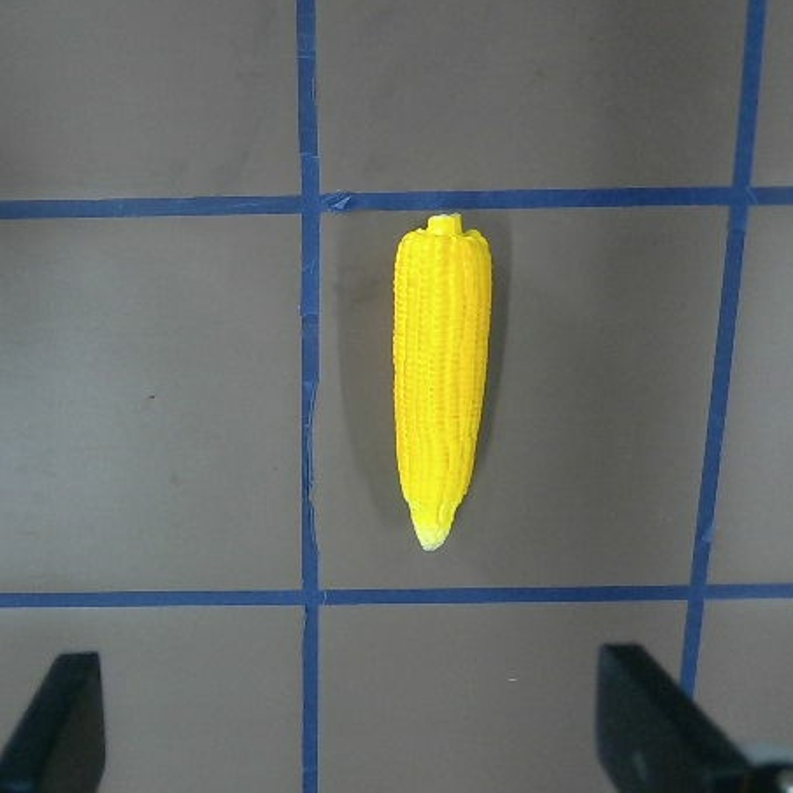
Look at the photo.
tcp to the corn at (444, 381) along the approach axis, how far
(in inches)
Estimated 10.5 inches.

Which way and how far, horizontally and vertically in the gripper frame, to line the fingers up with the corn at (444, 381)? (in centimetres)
It's 6.9 centimetres to the right and 2.7 centimetres up.

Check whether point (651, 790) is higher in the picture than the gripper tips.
No.

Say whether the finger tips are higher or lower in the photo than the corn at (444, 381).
The finger tips are lower in the photo.

